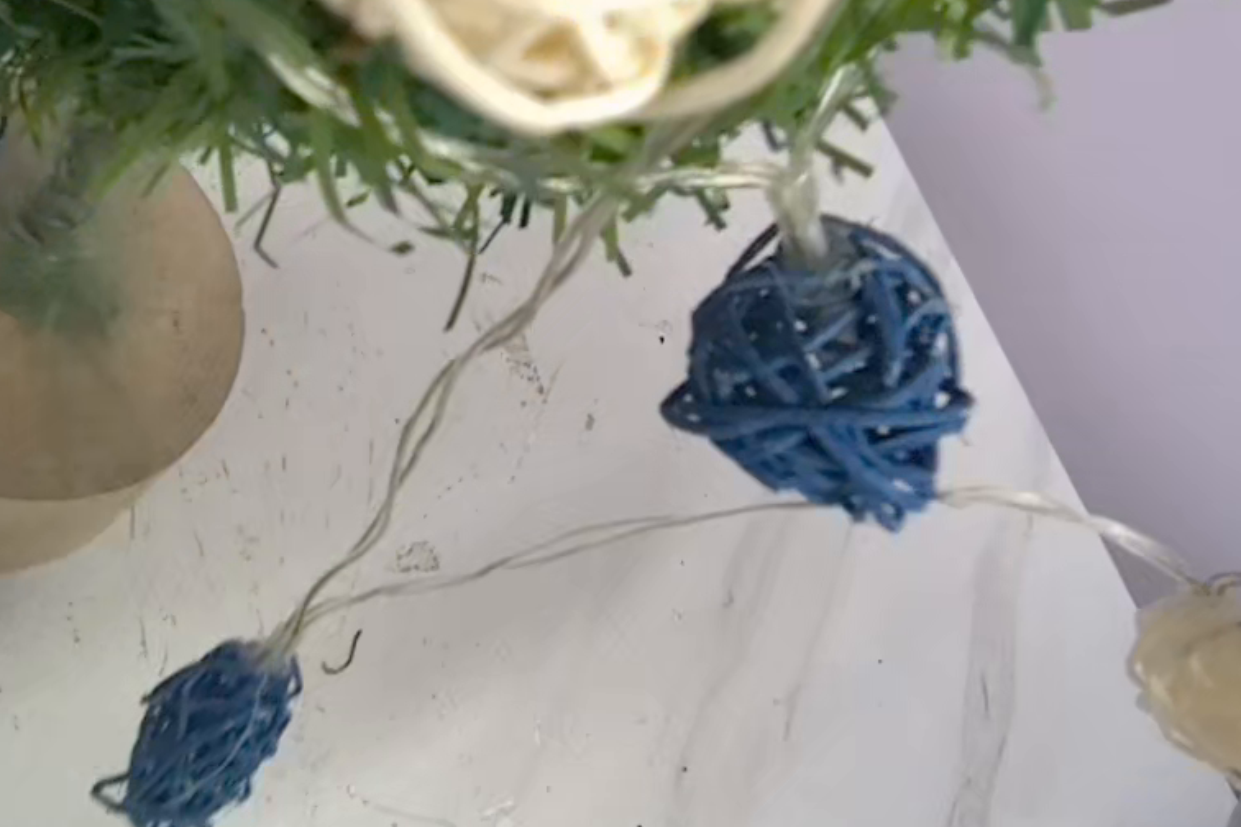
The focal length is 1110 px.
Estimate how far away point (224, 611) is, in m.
0.283
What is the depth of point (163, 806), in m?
0.188
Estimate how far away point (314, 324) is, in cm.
33.6
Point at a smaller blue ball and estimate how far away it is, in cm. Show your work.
Pixel: (215, 712)
Endpoints: (145, 697), (254, 773)
Apparent size = √((254 − 145)² + (773 − 697)²) = 133 px
Actual size ≈ 2.3 cm
Distance = focal length × actual size ÷ apparent size = 1110 × 2.3 ÷ 133 = 19.2 cm
